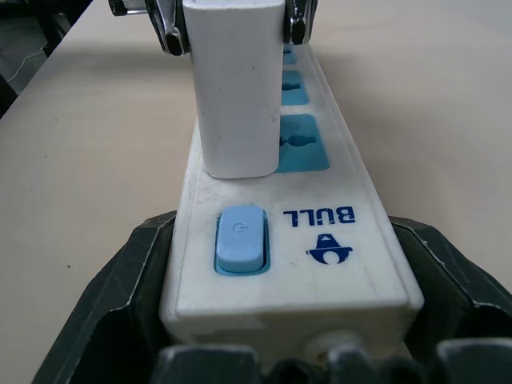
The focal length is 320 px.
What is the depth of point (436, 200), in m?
0.134
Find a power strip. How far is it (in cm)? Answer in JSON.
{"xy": [336, 241], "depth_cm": 7.1}
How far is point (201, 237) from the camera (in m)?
0.073
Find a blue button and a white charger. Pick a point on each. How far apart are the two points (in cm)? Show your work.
Blue button: at (239, 239), depth ≈ 6.8 cm
White charger: at (238, 89), depth ≈ 7.3 cm
Difference in the image plane ≈ 3.4 cm
Depth difference = 7.3 − 6.8 = 0.5 cm
Distance = √(difference in the image plane² + depth difference²) = √(3.4² + 0.5²) = 3.4 cm
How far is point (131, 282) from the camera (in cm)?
6.1
